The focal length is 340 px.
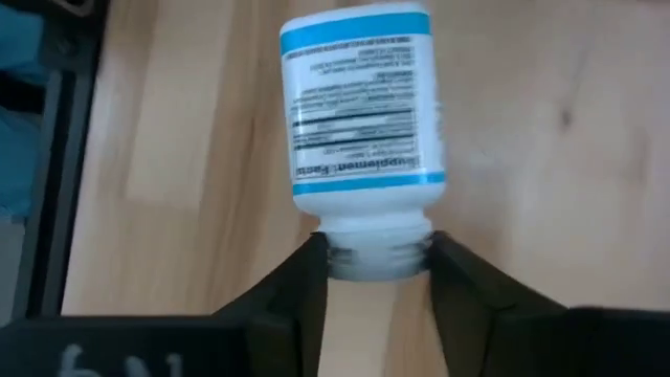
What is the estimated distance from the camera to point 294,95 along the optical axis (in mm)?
103

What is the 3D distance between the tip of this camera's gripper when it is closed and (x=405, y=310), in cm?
4.3

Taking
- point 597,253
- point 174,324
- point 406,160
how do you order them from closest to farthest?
1. point 174,324
2. point 406,160
3. point 597,253

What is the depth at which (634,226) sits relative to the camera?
132 mm

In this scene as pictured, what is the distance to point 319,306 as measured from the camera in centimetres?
8.7

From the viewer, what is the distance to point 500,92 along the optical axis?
0.440 ft

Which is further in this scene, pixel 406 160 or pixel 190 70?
pixel 190 70

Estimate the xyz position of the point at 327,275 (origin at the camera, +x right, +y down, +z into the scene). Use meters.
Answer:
(-0.003, 0.024, 0.097)

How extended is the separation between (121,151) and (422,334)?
0.147 m

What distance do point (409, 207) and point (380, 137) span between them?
0.074 feet

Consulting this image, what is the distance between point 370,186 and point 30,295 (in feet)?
0.509

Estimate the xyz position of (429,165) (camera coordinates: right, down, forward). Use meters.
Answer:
(0.027, -0.008, 0.099)

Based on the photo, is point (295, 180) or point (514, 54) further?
point (514, 54)

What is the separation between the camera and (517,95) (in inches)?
5.27

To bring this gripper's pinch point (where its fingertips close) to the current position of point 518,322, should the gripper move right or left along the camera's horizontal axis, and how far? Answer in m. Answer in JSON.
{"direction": "right", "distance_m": 0.019}

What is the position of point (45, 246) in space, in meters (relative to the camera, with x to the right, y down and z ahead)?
(-0.127, 0.024, 0.144)

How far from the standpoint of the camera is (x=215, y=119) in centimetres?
14.0

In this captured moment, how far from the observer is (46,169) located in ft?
0.472

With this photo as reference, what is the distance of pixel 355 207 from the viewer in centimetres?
10.0

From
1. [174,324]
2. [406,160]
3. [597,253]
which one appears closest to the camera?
[174,324]

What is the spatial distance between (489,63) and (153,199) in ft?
0.489

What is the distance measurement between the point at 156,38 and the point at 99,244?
3.58 inches

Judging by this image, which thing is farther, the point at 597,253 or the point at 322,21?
the point at 597,253

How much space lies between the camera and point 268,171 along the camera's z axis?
0.457ft

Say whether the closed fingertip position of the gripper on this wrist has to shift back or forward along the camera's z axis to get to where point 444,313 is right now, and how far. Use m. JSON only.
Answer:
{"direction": "back", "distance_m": 0.027}

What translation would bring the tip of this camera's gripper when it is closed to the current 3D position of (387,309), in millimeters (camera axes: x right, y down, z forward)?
(9, 29, 28)

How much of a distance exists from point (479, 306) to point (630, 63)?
13.2 centimetres
